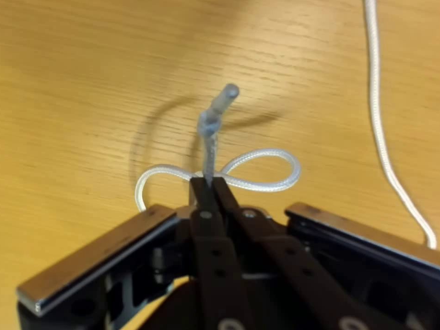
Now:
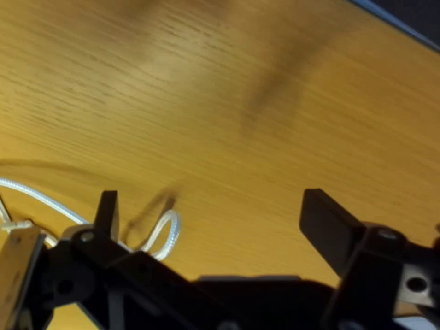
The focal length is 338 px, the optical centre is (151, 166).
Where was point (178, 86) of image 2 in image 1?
out of view
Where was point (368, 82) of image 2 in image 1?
out of view
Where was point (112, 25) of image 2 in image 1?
out of view
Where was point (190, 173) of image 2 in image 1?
out of view
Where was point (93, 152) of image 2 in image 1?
out of view
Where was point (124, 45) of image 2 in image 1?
out of view
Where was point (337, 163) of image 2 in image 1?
out of view
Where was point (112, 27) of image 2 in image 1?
out of view
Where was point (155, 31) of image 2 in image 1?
out of view
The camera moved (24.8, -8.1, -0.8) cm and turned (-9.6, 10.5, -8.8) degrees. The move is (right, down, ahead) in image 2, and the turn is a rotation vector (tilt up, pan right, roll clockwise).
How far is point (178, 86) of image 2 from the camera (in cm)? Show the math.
Match in image 1: out of view, so can't triangulate
Depth ~ 20.1 cm
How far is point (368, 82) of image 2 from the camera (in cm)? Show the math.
Match in image 1: out of view, so can't triangulate
Depth ~ 19.0 cm
